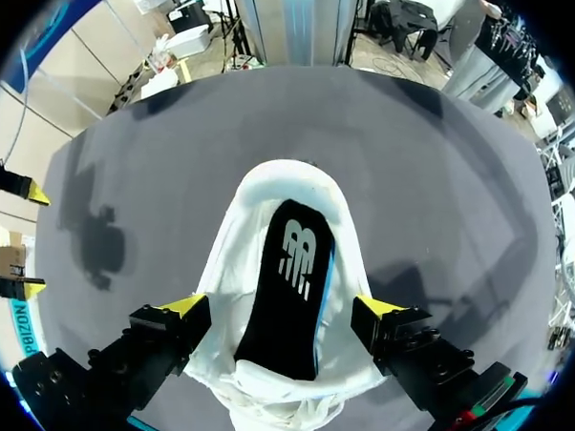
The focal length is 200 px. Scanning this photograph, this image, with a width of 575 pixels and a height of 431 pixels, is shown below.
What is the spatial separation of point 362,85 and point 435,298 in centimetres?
30.4

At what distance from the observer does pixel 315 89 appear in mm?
242

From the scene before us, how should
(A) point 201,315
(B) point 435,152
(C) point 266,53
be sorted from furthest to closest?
(C) point 266,53, (B) point 435,152, (A) point 201,315

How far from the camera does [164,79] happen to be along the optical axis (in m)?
1.155

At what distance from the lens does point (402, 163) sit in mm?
211

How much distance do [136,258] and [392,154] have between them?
0.352 meters

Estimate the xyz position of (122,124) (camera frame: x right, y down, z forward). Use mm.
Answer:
(-318, -182, 264)

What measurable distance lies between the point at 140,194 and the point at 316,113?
0.260 m

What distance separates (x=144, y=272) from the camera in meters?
0.203

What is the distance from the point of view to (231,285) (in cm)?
11.4

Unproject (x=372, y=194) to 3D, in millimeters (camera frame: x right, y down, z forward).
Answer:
(93, -24, 206)

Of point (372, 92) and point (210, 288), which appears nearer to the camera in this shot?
point (210, 288)

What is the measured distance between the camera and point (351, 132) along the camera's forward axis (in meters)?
0.223

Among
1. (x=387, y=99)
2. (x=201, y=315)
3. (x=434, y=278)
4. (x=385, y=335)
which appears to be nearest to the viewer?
(x=385, y=335)

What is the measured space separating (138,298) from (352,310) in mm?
257

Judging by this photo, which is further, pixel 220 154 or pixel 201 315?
pixel 220 154

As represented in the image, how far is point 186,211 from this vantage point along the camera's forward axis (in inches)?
8.48

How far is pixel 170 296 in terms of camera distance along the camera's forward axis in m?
0.195

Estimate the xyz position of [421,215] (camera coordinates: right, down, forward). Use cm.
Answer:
(15.5, -0.1, 19.6)

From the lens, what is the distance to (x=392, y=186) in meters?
0.206

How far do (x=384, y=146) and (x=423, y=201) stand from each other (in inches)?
3.22

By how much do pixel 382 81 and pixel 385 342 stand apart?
0.338m

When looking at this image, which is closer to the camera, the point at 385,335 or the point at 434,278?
the point at 385,335
